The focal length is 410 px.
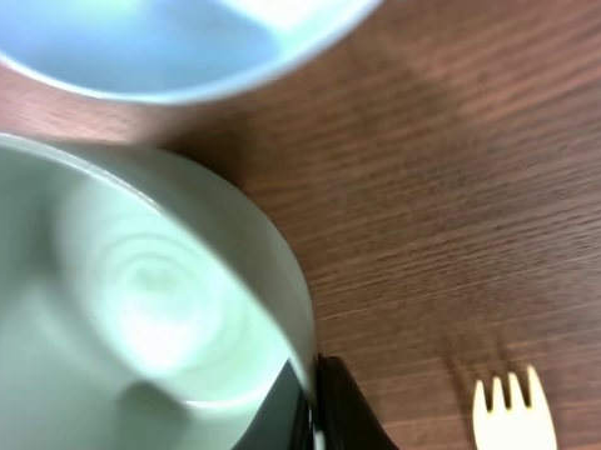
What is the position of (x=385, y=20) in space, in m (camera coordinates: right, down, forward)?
(0.023, -0.056, 0.109)

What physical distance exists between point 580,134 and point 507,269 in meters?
0.044

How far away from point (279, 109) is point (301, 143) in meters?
0.012

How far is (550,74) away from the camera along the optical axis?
4.10 inches

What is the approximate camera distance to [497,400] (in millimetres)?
140

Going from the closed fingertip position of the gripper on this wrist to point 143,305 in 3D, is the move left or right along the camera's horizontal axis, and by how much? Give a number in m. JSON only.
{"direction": "left", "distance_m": 0.060}

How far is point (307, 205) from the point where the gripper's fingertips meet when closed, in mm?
55

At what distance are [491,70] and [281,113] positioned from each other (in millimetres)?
61

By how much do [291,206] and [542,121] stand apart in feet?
0.256

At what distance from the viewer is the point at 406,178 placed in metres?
0.122

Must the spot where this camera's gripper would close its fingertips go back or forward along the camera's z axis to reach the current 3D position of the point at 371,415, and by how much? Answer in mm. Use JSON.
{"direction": "back", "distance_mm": 31}

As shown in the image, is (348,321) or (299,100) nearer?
(299,100)

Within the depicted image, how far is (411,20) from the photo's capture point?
10.8 cm

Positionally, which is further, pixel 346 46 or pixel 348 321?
pixel 348 321

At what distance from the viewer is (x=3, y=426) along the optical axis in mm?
130

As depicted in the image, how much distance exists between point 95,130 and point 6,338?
73mm

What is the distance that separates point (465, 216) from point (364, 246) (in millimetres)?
33

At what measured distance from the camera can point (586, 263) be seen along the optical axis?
11.8 centimetres

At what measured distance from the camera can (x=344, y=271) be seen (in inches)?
5.39

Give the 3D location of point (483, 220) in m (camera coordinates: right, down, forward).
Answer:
(0.056, -0.001, 0.121)

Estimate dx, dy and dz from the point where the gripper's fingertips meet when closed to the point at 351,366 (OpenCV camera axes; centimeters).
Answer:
(1.4, 1.8, 5.5)

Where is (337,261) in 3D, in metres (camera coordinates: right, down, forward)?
(0.013, 0.012, 0.136)

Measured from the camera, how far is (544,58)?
103 mm

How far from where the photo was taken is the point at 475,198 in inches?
4.69
